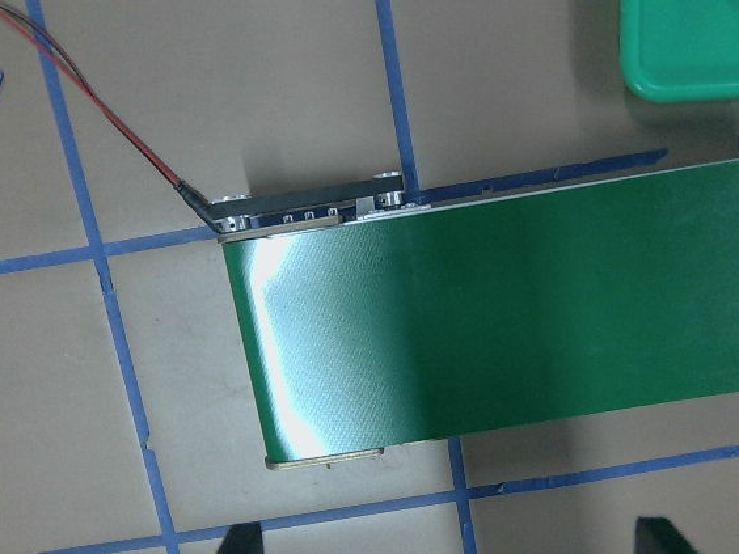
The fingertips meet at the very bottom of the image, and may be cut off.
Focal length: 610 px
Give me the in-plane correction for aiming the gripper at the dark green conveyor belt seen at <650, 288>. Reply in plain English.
14.7 centimeters right and 4.9 centimeters up in the end effector's frame.

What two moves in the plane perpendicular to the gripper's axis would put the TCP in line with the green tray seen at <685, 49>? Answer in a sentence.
The sideways and vertical offset from the gripper's axis to the green tray seen at <685, 49> is 18.8 centimeters right and 21.4 centimeters up.

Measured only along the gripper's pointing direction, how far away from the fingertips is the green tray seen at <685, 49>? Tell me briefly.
Still 29.2 centimeters.

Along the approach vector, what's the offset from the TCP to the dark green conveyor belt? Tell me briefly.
23.4 centimeters forward.

